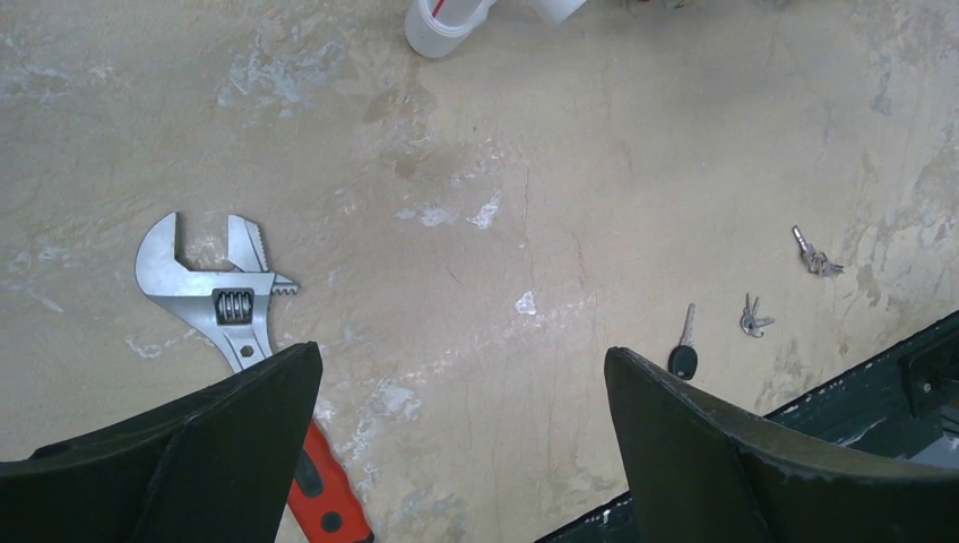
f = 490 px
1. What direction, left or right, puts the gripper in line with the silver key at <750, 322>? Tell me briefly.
Hmm, right.
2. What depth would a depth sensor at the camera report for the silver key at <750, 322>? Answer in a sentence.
I'd estimate 16.9 inches.
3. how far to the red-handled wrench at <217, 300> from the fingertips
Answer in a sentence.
The fingertips are 7.2 inches from the red-handled wrench at <217, 300>.
